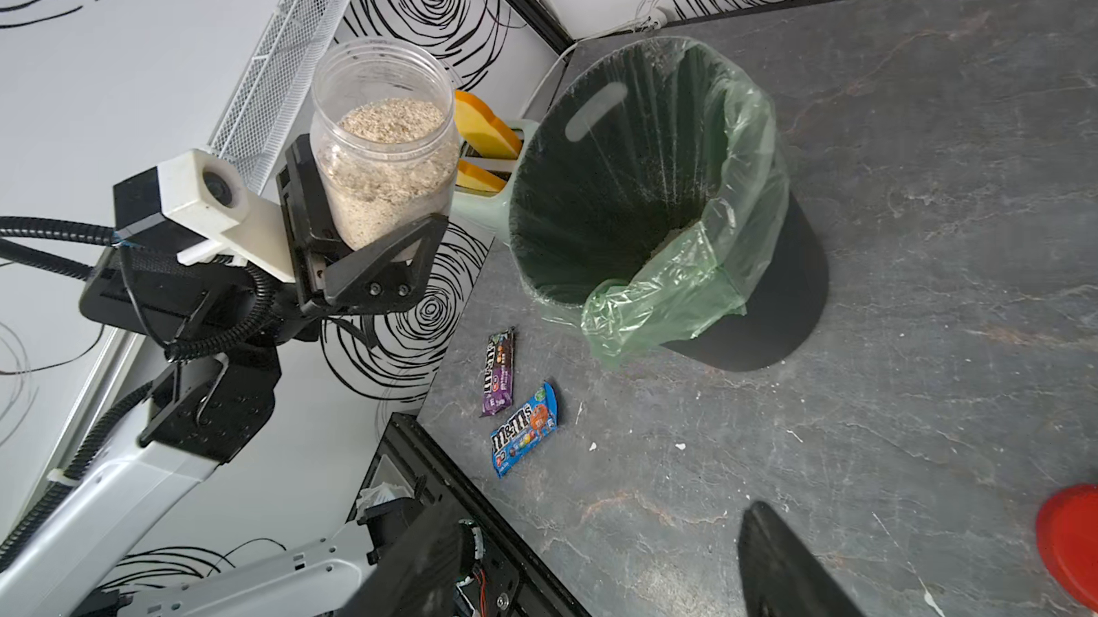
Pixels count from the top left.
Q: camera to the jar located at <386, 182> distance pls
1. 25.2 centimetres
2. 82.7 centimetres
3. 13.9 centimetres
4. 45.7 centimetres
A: 1
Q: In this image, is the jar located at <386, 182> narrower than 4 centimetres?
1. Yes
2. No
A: 2
